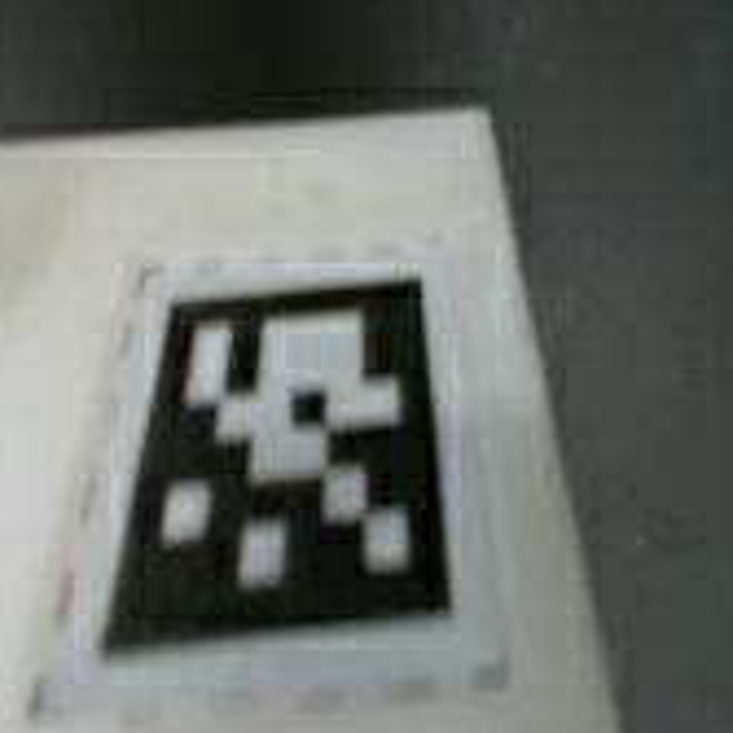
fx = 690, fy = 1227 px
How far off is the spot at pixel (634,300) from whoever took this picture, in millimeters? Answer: Somewhere near 142mm.
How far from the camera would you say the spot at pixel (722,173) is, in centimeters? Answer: 13.2cm from the camera.
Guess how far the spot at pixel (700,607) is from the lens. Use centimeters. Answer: Looks like 17.1cm.
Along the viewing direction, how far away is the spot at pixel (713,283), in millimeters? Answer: I'd say 140mm.
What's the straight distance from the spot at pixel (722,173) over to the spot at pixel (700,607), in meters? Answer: About 0.069m.
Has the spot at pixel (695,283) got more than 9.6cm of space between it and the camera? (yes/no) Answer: yes
